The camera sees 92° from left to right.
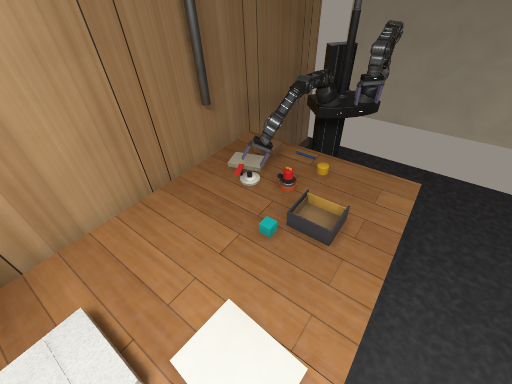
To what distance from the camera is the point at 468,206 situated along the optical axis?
226.6 centimetres

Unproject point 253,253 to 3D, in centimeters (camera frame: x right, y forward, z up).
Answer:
(-1.1, 108.1, -26.8)

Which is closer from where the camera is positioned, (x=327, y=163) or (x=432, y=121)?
(x=327, y=163)

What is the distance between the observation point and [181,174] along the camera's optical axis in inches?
61.24

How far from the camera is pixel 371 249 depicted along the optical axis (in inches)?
42.29

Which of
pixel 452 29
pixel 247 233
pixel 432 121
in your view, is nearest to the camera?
pixel 247 233

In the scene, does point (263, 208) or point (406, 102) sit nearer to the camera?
point (263, 208)

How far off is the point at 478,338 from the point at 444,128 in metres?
2.747

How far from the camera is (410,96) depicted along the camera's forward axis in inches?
129.92

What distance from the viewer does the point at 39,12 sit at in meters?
0.867

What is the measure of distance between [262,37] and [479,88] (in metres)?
2.723

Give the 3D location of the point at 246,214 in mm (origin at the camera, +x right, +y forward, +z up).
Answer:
(-48, 1265, -115)

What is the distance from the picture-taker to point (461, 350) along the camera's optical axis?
4.602ft

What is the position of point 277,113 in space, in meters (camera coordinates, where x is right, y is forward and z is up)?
(0.113, 1.303, 0.412)

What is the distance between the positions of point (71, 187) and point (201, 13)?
1130mm

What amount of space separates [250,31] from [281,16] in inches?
15.65

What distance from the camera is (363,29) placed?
321.7 centimetres

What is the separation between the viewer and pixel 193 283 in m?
0.982

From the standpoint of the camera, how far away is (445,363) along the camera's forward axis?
135.9 cm

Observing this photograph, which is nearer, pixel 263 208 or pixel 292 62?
pixel 263 208

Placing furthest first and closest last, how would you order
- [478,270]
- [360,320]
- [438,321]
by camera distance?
[478,270] > [438,321] > [360,320]

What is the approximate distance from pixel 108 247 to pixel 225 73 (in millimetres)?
1265

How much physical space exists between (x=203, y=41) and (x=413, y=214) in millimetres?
2162
